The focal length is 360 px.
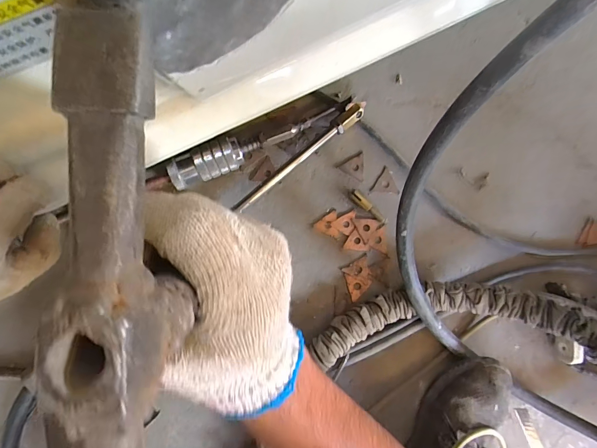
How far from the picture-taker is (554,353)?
0.53 m

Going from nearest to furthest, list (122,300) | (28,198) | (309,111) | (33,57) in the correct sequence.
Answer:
(122,300), (33,57), (28,198), (309,111)

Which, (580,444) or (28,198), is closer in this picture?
(28,198)

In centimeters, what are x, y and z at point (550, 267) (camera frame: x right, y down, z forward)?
(37.1, 6.4, 53.4)

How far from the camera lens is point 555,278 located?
528 mm

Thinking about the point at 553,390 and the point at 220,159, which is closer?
the point at 220,159

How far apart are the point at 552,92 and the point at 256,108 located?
510mm

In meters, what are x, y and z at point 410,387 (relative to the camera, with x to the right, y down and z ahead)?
(0.159, 0.231, 0.512)

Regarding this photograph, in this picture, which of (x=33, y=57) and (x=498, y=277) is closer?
(x=33, y=57)

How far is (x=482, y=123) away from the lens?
1.722 ft

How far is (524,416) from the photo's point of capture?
535 millimetres

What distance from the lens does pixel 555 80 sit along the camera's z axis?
53.9 cm

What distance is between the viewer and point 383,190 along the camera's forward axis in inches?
20.55

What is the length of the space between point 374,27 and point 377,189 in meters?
0.29

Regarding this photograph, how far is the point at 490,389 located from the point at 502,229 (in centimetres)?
22.4

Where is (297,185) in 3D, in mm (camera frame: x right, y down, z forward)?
(-1, -55, 516)

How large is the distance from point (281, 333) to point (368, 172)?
1.225 feet

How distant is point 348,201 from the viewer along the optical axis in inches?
20.38

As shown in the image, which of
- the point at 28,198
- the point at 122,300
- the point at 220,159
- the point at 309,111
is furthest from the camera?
the point at 309,111

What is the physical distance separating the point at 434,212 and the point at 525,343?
0.780ft

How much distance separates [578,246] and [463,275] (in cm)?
17.9

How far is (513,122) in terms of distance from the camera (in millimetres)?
544

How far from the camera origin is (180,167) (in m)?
0.47
